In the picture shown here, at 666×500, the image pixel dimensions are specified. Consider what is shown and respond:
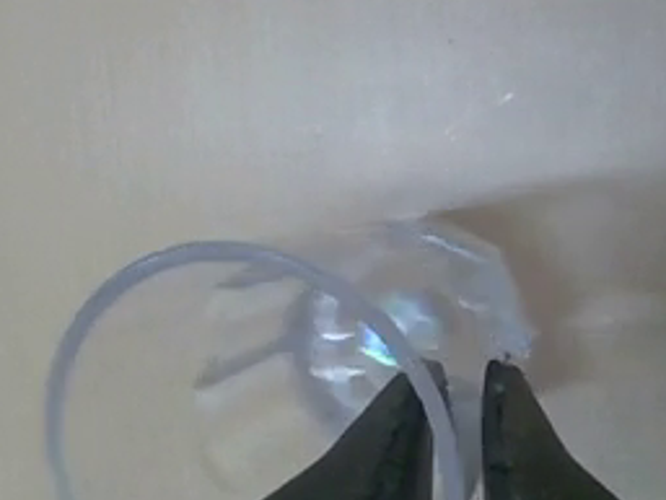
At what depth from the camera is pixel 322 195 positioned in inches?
8.59

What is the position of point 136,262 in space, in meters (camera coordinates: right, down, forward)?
(-0.045, 0.003, 0.247)

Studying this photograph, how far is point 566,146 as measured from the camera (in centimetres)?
18.7

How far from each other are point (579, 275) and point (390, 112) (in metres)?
0.050

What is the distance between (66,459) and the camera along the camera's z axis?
10.74 inches

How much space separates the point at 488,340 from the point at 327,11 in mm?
74

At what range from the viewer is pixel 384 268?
215 mm

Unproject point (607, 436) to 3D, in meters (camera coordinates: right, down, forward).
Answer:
(0.053, 0.036, 0.193)

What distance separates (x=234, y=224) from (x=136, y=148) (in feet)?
0.101

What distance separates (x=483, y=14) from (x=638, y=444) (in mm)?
87

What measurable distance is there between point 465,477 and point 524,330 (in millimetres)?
40

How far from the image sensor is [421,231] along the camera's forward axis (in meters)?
0.209

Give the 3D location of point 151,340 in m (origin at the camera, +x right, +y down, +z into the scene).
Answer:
(-0.042, 0.021, 0.252)

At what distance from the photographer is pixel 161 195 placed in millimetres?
241

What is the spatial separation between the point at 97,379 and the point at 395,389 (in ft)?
0.479

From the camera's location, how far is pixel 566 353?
0.195 m

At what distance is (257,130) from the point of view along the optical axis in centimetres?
22.4

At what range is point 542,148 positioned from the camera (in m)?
0.190
